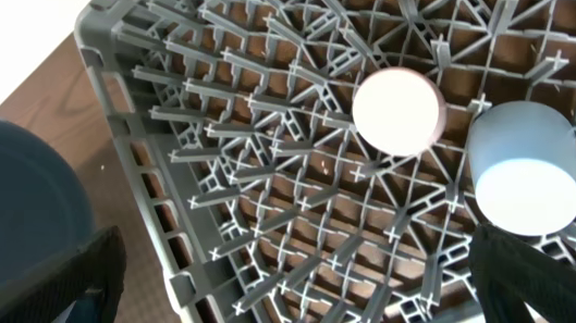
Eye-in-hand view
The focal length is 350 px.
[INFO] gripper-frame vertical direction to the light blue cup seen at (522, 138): Down.
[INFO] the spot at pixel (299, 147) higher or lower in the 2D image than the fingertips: Higher.
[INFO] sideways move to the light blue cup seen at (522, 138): Right 14.8 centimetres.
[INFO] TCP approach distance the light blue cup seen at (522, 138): 13.8 centimetres.
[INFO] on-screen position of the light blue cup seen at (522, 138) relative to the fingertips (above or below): Above.
